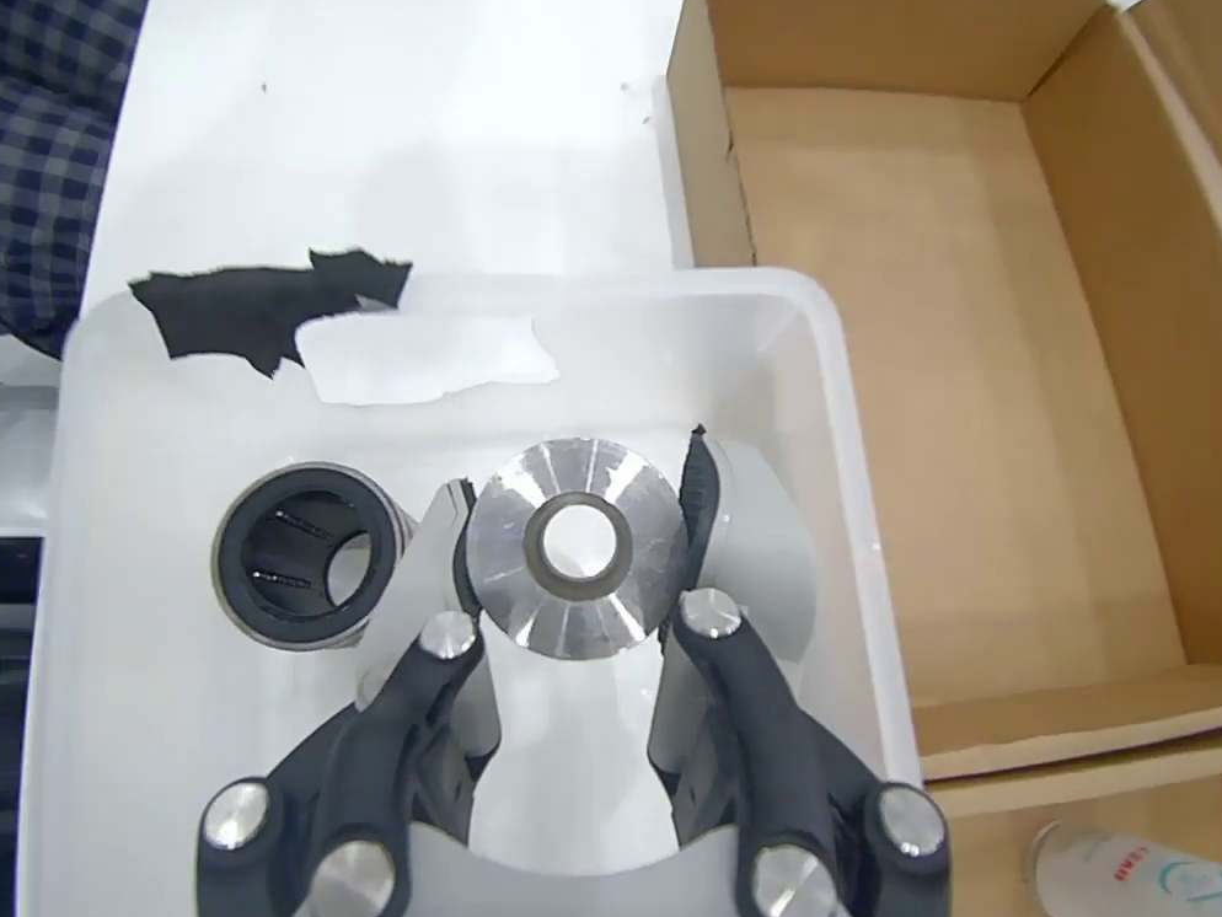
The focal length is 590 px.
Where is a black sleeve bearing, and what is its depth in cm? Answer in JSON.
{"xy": [307, 563], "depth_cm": 19.8}
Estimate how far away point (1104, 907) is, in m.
0.177
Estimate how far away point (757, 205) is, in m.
0.275
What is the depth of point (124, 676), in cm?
14.8
